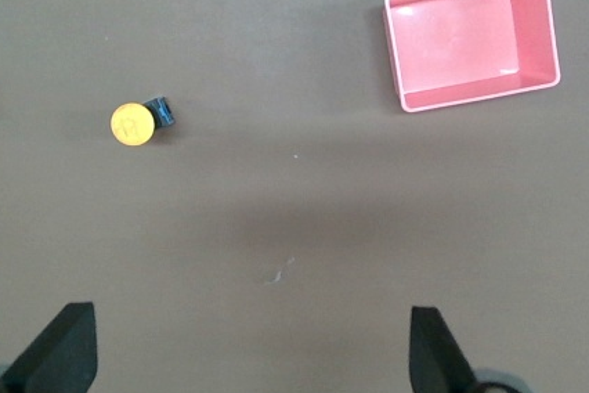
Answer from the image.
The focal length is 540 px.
Prompt: Judging by the image, how wide do you think the yellow button is?
Response: Around 1.6 inches

